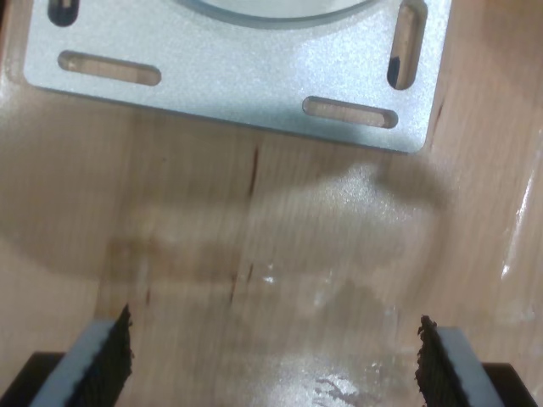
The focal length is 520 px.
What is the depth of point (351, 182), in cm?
17.6
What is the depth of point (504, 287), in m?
0.184
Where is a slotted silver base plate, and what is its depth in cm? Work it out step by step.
Pixel: (231, 71)
Edge pixels: (25, 75), (437, 75)
Apparent size = 437 - 25 = 412 px
Actual size ≈ 13.0 cm
Distance from the camera = focal length * actual size / apparent size = 520 * 13.0 / 412 = 16.4 cm
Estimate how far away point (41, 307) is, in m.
0.171
